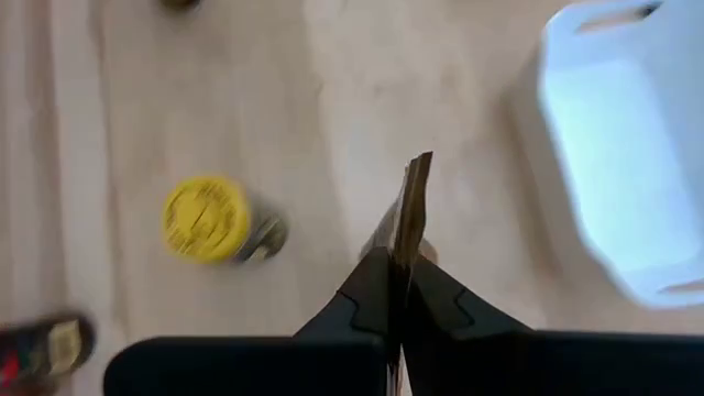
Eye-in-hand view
Operator: I'm about to grab the lid located at 206,208. How wide is it?
A) 3.6 in
B) 1.8 in
Robot: B
Operator: Give me the depth of the lid located at 206,208.
A) 7.4 in
B) 14.1 in
Robot: A
